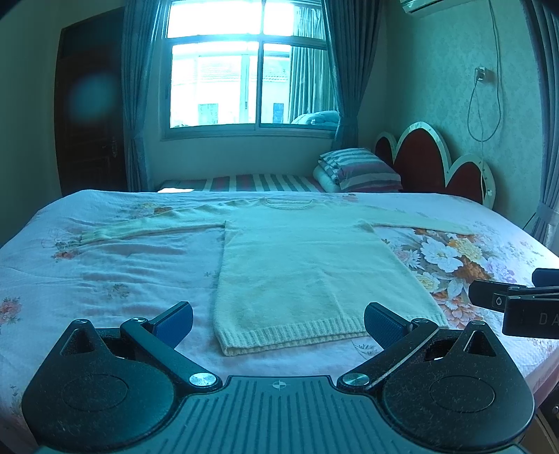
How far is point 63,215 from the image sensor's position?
0.597 metres

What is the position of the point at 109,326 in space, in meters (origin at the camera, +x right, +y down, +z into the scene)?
(-0.249, 0.124, 0.306)

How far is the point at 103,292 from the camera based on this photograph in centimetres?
37.4

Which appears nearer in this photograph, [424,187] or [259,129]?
[424,187]

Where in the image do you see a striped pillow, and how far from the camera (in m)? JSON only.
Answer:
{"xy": [356, 169], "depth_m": 1.755}

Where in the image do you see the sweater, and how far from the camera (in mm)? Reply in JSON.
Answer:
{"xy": [300, 265], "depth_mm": 481}

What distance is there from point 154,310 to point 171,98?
7.569ft

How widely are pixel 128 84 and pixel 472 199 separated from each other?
2661mm

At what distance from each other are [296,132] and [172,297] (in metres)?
2.189

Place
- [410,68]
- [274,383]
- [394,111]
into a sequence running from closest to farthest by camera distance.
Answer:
[274,383] → [410,68] → [394,111]

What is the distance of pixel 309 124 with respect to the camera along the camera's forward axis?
7.629 feet

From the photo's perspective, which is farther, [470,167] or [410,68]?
[410,68]

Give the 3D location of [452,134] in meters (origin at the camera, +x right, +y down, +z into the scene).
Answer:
(1.199, -0.737, 1.403)

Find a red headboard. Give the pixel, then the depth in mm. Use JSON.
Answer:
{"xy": [430, 164], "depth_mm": 1600}

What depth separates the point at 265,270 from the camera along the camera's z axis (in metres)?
0.466

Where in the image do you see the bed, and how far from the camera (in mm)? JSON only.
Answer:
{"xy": [104, 265], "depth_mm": 446}

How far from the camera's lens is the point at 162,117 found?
1.970m

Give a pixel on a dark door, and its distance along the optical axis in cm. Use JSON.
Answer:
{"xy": [91, 112], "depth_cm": 171.5}

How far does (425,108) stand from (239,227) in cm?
188.8

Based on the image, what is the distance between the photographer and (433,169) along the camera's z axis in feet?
5.178

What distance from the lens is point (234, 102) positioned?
2.138 metres

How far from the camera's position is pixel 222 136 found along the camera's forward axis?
2143 mm

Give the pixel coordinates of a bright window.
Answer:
(245, 70)
